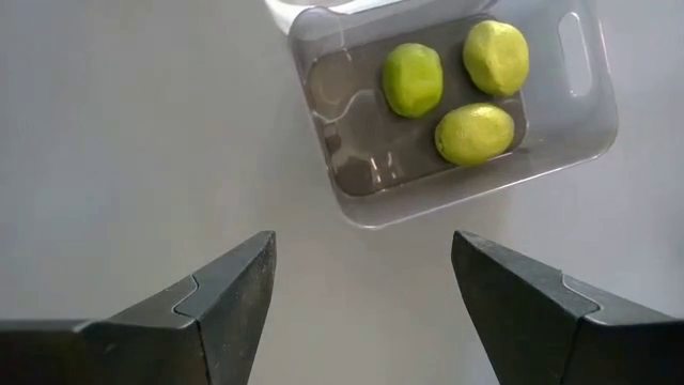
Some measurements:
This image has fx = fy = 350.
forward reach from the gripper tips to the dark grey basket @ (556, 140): 0.167 metres.
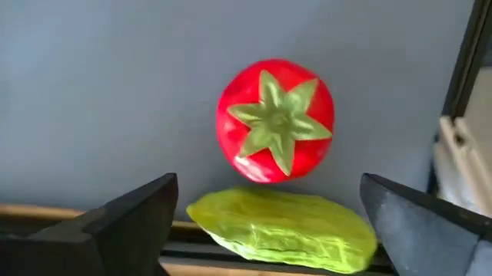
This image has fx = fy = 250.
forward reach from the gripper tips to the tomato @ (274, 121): 0.015 metres.
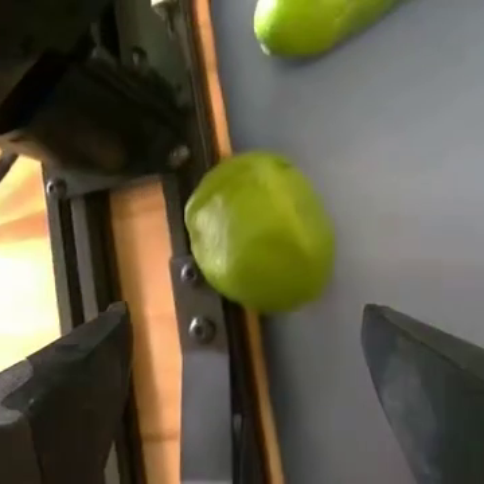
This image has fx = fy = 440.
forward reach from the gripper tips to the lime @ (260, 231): 0.031 metres.
